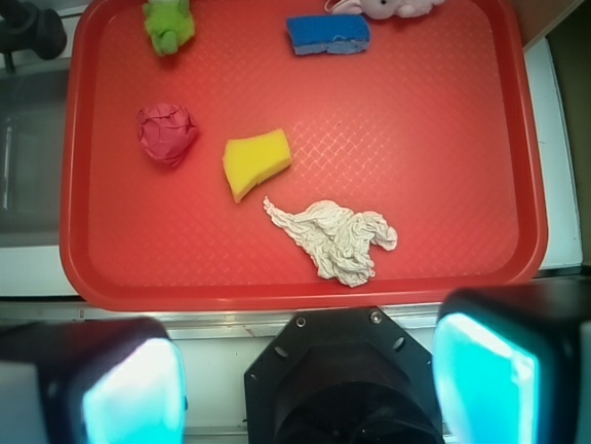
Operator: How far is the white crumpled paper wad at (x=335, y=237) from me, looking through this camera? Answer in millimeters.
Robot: around 266 mm
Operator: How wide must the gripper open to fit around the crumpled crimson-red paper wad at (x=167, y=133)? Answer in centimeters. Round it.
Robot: around 5 cm
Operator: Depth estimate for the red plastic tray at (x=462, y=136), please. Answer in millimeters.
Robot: around 298 mm
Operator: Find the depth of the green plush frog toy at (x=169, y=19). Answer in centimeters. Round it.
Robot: around 28 cm
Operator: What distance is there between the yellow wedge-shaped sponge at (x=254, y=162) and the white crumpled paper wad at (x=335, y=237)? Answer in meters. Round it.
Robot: around 0.09 m
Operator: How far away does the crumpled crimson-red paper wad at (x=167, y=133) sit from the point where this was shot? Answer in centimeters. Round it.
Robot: around 26 cm
